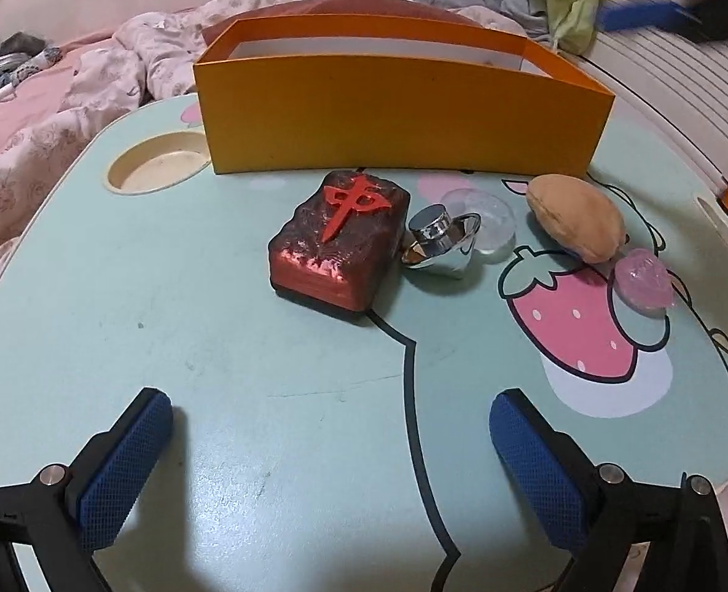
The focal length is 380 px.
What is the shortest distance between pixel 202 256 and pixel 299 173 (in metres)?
0.07

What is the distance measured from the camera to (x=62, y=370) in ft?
0.36

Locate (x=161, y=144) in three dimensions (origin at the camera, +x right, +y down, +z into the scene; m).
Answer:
(-0.143, -0.108, 0.226)

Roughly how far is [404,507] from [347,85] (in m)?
0.17

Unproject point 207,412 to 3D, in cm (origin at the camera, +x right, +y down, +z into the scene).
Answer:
(-4.9, 3.8, 10.9)

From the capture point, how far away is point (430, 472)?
104mm

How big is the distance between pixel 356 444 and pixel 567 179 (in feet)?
0.51

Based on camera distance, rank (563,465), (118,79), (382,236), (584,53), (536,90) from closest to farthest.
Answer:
1. (563,465)
2. (382,236)
3. (536,90)
4. (118,79)
5. (584,53)

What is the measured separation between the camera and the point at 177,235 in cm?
16.0

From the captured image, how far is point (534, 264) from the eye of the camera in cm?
16.4

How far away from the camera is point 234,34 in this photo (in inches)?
8.24

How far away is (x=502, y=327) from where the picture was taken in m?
0.14

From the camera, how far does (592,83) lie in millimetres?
186

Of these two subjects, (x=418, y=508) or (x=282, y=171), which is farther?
(x=282, y=171)

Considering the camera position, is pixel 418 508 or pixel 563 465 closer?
pixel 563 465

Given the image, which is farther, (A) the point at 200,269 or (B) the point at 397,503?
(A) the point at 200,269

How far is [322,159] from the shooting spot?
7.60 inches

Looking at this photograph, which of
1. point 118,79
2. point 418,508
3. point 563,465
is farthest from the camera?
point 118,79

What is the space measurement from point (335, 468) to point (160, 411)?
0.05m

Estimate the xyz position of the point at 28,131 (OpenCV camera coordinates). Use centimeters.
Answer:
(-34.8, -17.3, 25.0)

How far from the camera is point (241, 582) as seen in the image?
7.7 centimetres

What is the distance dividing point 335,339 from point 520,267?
91 mm
